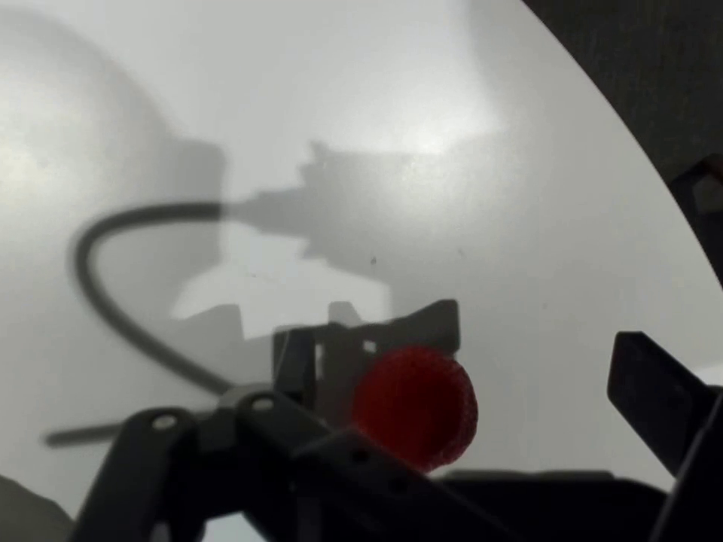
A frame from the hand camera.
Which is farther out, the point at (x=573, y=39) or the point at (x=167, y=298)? The point at (x=573, y=39).
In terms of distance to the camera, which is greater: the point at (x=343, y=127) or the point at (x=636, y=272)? The point at (x=636, y=272).
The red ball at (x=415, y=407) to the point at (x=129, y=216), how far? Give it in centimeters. 12 cm.
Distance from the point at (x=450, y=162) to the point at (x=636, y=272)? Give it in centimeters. 10 cm.
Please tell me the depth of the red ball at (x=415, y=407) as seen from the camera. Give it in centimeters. 19 cm.
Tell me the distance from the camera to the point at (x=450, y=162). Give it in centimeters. 21 cm.
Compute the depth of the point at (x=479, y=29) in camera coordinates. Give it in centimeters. 21 cm.
